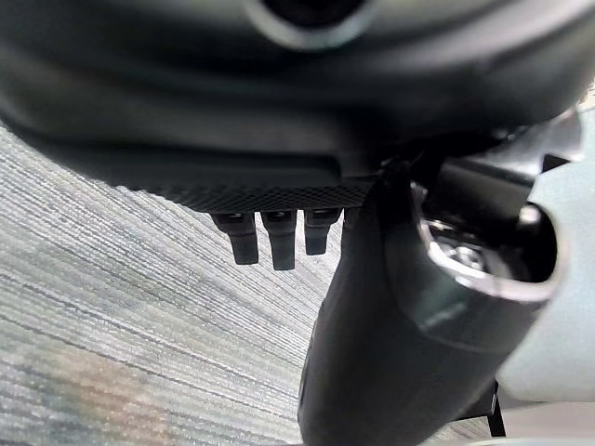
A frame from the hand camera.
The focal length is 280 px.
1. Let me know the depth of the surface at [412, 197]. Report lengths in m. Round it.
0.06 m
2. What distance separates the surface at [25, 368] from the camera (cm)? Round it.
18 cm
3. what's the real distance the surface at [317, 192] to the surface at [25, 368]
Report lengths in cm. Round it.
23 cm
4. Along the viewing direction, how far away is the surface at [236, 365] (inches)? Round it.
12 in
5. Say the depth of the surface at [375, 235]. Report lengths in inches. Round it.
3 in
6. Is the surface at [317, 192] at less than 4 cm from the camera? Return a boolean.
false
